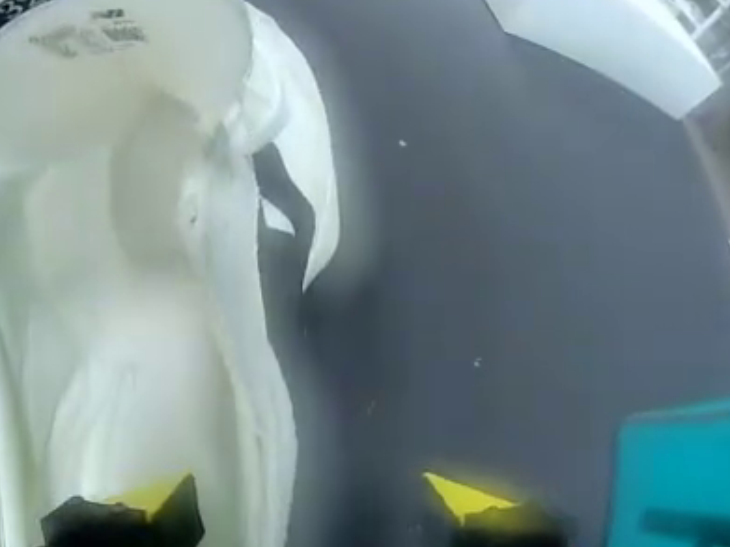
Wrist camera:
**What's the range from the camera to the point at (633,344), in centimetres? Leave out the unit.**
21.2

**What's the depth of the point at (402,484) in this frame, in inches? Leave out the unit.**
6.0

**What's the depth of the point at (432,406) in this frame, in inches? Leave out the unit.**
6.6

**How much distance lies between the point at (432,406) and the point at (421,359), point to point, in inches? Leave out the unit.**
0.9

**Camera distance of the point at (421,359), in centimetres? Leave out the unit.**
17.4

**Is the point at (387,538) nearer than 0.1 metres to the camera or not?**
Nope.

